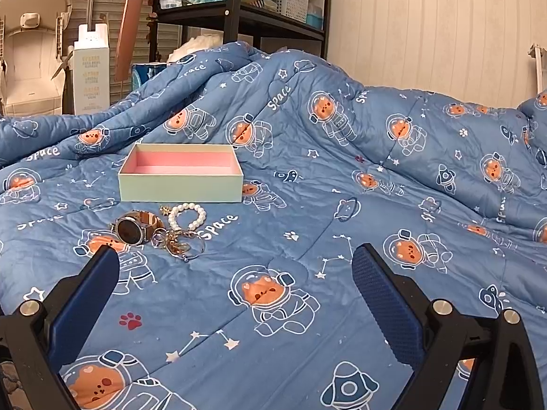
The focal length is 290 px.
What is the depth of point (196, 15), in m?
0.986
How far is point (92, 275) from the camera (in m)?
0.082
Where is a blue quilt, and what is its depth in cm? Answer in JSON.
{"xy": [248, 354], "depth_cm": 20.5}
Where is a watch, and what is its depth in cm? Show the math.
Location: (136, 227)
Endpoints: (124, 214), (151, 239)
Size in pixels = √((151 − 124)² + (239 − 214)²) = 37 px
True size ≈ 4.6 cm
Distance = focal length × true size ÷ size in pixels = 290 × 4.6 ÷ 37 = 36.1 cm
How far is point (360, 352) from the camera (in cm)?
20.2
